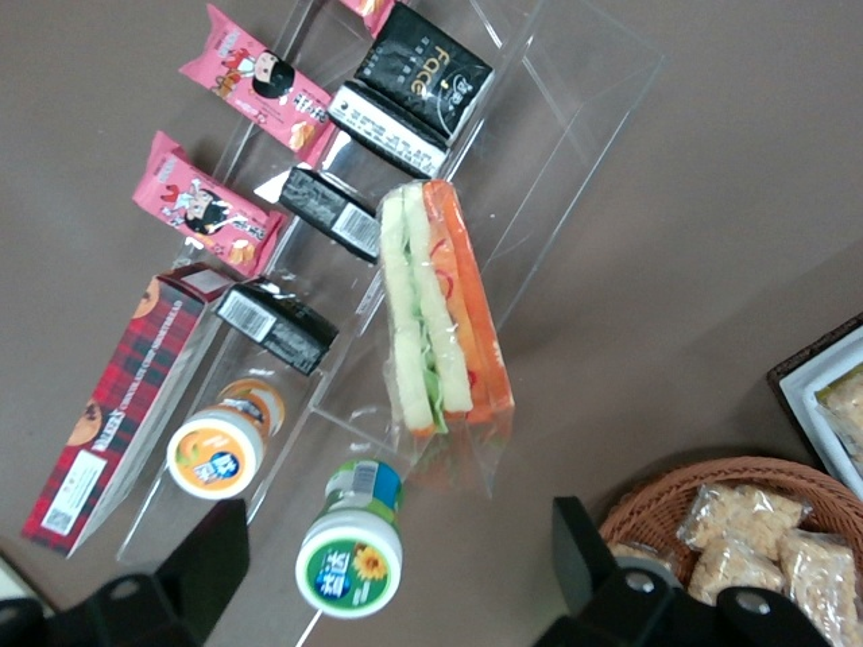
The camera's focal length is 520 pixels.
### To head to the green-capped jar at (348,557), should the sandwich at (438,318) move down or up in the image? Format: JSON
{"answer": "down"}

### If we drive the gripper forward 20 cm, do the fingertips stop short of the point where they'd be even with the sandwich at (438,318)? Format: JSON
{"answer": false}

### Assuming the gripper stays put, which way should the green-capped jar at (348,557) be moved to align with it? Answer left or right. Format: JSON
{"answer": "right"}

